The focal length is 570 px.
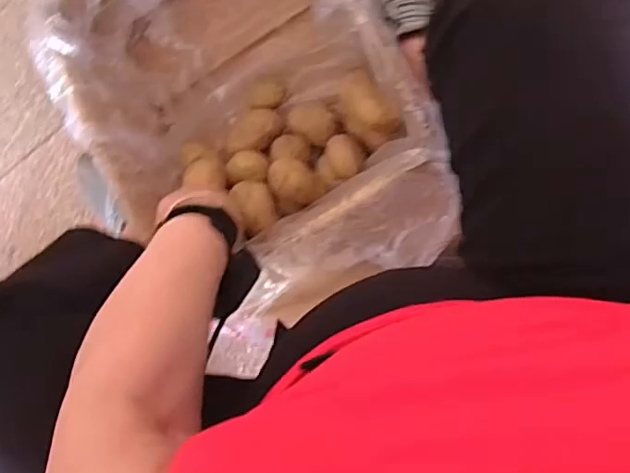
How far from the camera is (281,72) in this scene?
0.699m

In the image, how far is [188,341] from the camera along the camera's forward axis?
0.377 m

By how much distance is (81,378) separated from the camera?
32.0 centimetres

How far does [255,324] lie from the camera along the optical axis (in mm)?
582

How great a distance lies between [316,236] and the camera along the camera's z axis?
53.4cm

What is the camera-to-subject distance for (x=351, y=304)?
1.204ft

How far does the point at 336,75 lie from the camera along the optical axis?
0.642m
